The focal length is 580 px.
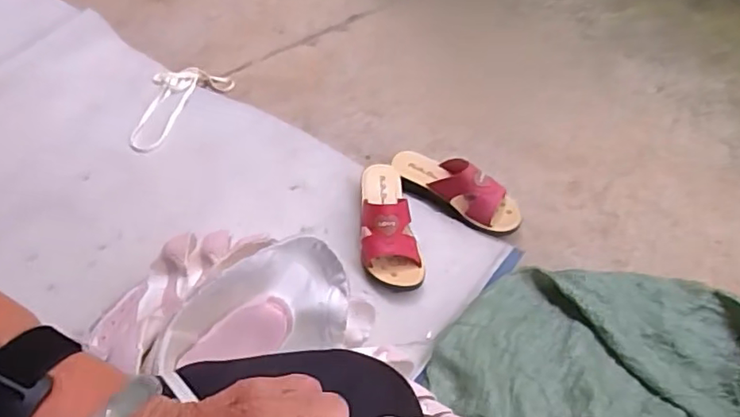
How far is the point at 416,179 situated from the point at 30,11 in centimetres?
96.7

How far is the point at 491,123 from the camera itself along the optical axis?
1.115m

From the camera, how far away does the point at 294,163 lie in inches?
39.03

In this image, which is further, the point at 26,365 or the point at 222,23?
the point at 222,23

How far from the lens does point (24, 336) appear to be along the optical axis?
0.259 meters

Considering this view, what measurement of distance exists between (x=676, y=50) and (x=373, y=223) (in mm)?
880

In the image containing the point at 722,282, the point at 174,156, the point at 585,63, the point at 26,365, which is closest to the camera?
the point at 26,365

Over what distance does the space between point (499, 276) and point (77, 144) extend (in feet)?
2.481

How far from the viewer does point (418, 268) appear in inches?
33.17

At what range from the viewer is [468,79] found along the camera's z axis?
120.8cm

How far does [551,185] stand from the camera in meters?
1.001

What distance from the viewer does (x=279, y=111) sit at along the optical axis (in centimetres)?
110.4

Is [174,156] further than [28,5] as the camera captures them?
No

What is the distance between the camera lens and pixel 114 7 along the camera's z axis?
1.324 metres

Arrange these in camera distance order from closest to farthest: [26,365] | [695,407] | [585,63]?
[26,365], [695,407], [585,63]

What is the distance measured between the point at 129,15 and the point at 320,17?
42.9 centimetres

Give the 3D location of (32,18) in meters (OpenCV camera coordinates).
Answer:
(-0.738, -0.415, 1.271)

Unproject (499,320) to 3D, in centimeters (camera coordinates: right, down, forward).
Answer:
(17.7, 15.3, 79.4)

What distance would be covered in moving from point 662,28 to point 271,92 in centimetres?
89.5

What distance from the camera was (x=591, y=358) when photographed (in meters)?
0.778

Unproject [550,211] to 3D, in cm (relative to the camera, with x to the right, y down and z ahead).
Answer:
(29.8, 0.5, 95.9)

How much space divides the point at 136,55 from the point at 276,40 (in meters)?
0.289

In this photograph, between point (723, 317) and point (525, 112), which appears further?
point (525, 112)
